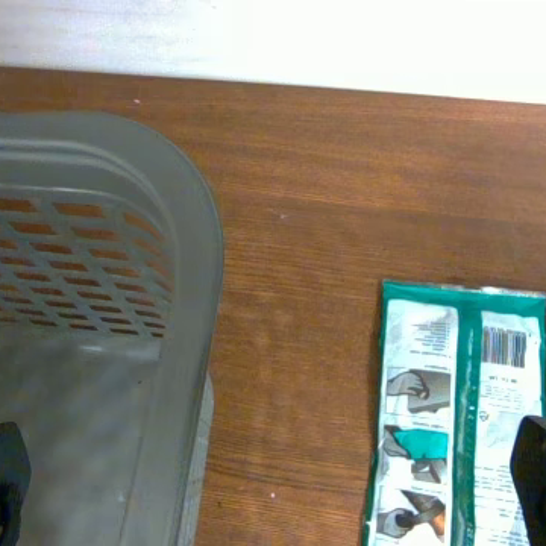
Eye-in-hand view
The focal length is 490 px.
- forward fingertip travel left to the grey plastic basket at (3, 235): 17.7 cm
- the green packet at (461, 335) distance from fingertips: 36.7 cm
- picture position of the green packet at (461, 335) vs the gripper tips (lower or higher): higher
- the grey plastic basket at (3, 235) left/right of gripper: left
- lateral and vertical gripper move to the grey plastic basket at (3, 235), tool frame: left: 14.6 cm; down: 2.6 cm
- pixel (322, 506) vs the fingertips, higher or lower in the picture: lower
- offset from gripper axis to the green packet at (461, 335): right: 16.2 cm; down: 16.2 cm
